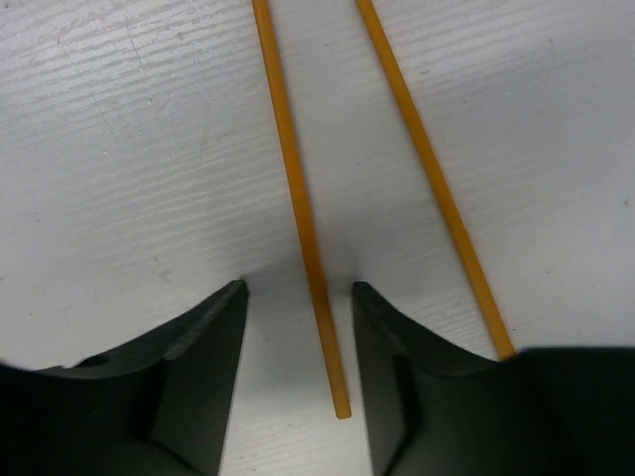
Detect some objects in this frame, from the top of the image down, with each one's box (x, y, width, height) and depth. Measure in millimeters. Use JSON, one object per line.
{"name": "orange wooden stick", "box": [357, 0, 158, 359], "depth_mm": 144}
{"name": "orange wooden stick", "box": [252, 0, 99, 419], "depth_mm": 135}

